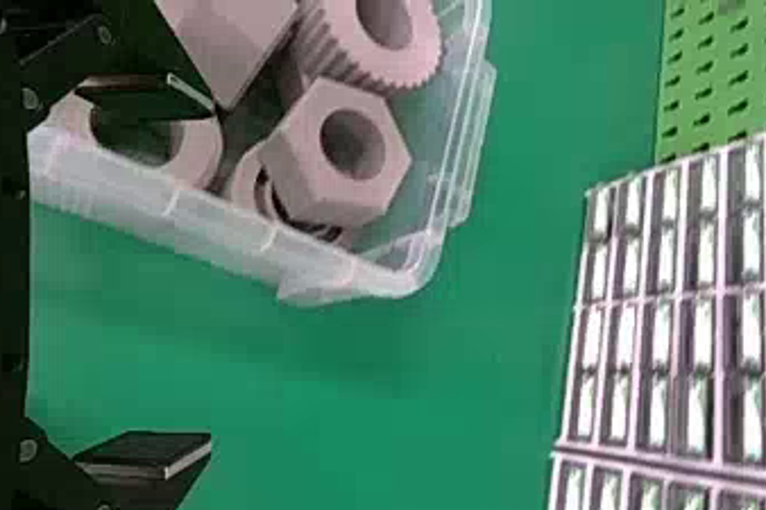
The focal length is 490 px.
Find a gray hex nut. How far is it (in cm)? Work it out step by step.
Pixel: (352, 191)
Endpoints: (293, 218), (384, 102)
Size in pixels = √((384 - 293)² + (218 - 102)²) = 147 px
Actual size ≈ 10.4 cm
Distance = focal length × actual size / size in pixels = 490 × 10.4 / 147 = 34.7 cm
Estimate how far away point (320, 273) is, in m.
0.27
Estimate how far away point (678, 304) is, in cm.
49.3
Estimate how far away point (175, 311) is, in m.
0.35
